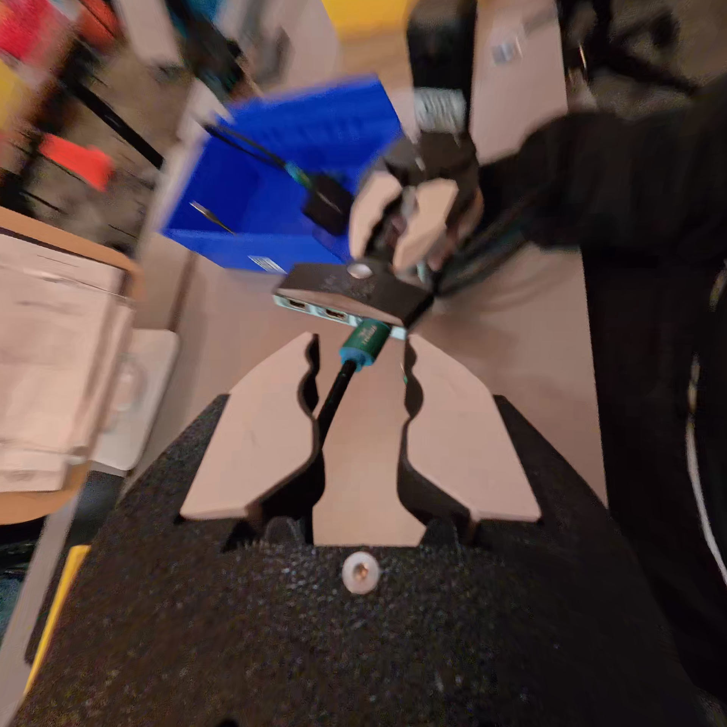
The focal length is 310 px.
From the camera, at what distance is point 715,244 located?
0.286 meters

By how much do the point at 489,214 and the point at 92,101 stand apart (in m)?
2.502

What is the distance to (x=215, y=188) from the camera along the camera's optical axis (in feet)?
1.573

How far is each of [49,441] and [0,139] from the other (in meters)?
1.660

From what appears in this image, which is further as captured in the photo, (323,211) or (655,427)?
(323,211)

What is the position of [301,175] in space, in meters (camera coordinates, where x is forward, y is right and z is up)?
(0.388, -0.079, 0.240)

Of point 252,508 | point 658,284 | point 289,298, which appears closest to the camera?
point 252,508

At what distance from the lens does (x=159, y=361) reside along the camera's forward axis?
504 millimetres

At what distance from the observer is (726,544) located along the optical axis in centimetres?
23.7

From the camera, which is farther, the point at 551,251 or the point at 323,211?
the point at 323,211

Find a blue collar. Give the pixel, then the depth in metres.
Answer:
[355,357], 0.148 metres

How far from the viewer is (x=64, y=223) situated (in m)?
2.694

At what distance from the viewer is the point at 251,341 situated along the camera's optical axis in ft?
1.459

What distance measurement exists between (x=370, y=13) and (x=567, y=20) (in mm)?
1080

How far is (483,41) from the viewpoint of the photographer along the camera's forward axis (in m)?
0.440

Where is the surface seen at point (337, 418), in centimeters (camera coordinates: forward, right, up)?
(35.7, -3.0, -6.5)

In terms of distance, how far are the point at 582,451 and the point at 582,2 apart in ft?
5.393

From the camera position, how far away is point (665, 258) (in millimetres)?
321
